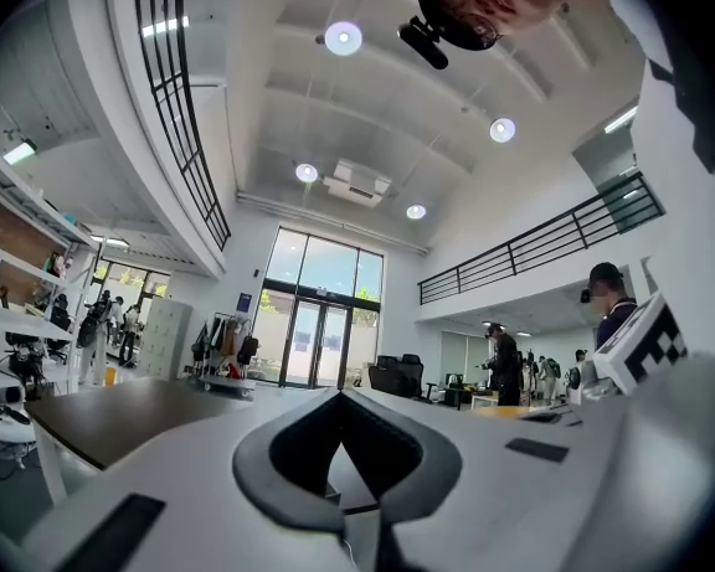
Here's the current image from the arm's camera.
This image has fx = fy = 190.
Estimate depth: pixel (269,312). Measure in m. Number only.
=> 4.66
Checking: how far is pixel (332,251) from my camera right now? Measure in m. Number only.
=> 5.97
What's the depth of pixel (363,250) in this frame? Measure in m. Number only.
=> 6.39
